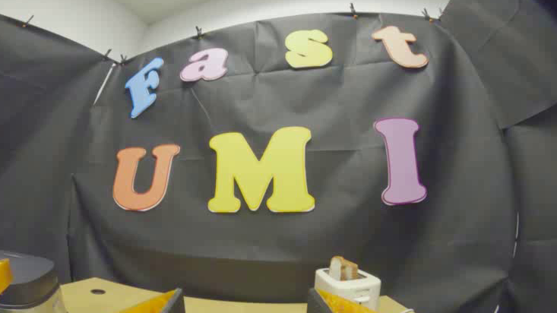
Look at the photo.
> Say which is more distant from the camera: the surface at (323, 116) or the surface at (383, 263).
The surface at (323, 116)
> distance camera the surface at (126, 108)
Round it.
Approx. 111 cm
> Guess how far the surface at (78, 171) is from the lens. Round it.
Approx. 99 cm
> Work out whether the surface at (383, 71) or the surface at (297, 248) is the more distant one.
The surface at (383, 71)
